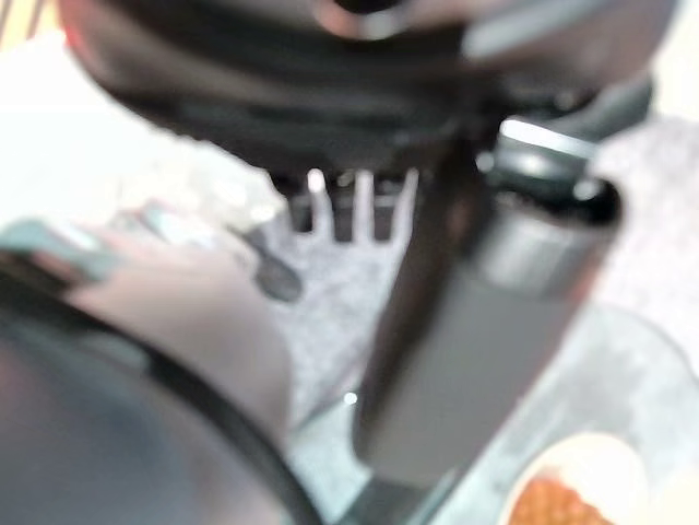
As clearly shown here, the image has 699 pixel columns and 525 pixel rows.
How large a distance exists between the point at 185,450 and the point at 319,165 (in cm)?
7.6

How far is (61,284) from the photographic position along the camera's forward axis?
0.092m

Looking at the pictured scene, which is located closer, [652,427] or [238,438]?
[238,438]

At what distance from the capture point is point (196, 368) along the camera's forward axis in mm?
94

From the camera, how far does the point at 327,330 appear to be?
1.925 ft

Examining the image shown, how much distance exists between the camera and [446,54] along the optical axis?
4.0cm

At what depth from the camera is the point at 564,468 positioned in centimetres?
34.5

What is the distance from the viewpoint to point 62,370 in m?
0.081

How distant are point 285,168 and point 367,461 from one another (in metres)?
0.089

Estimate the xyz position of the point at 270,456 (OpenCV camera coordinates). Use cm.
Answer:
(-2.7, 5.1, 9.4)

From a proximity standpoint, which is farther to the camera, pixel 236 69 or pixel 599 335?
pixel 599 335

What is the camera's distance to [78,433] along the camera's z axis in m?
0.075

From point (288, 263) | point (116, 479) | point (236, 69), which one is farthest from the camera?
point (288, 263)

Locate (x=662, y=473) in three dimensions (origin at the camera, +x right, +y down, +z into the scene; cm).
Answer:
(37.6, 25.0, 41.4)

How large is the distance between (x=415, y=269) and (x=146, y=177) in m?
0.596

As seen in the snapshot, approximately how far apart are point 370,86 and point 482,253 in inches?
1.17

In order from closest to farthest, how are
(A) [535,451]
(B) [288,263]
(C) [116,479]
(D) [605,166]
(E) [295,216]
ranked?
(C) [116,479] → (E) [295,216] → (A) [535,451] → (B) [288,263] → (D) [605,166]

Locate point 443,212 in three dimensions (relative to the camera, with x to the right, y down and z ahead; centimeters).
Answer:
(1.4, -1.1, 6.0)

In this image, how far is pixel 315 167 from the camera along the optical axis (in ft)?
0.230

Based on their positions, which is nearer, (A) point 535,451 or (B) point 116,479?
(B) point 116,479

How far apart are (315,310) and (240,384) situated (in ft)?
1.599

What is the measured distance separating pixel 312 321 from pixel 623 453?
1.493 feet

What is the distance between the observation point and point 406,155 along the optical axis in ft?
0.209
